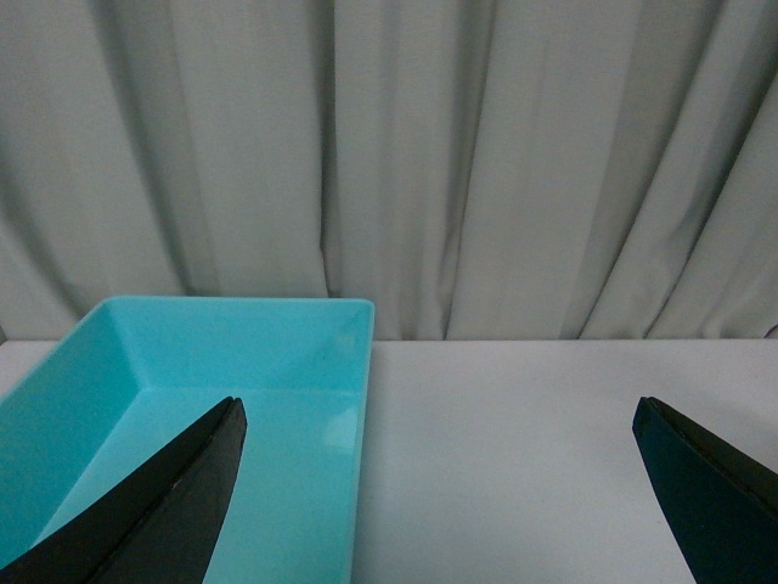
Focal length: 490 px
- the turquoise plastic bin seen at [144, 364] lateral side relative to the gripper: left
- forward distance from the gripper tips along the gripper's pointing direction to the turquoise plastic bin (inches): 11.4
